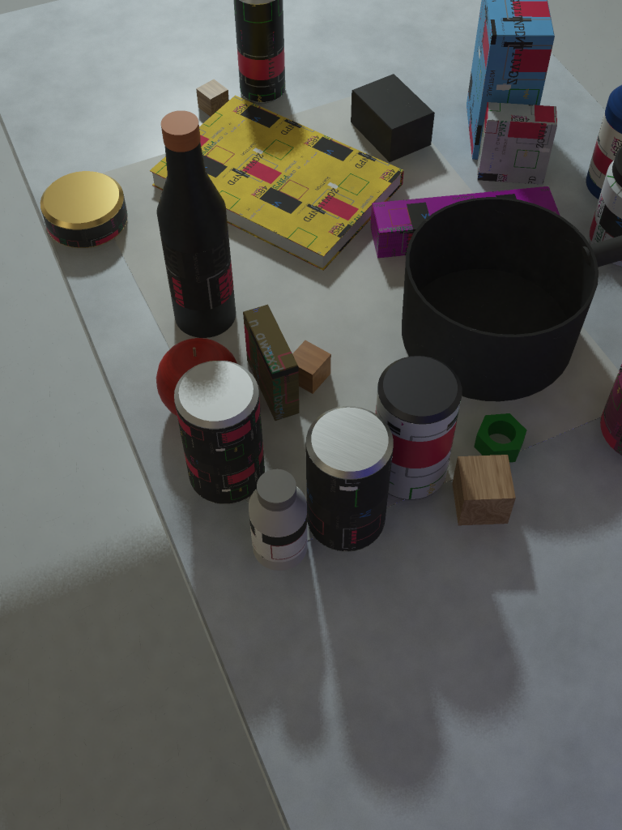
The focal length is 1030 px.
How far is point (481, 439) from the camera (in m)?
0.893
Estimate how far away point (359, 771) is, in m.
0.749
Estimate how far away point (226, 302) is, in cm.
96.2
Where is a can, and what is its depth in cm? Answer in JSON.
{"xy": [347, 477], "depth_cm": 75.4}
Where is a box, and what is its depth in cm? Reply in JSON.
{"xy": [392, 117], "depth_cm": 110.2}
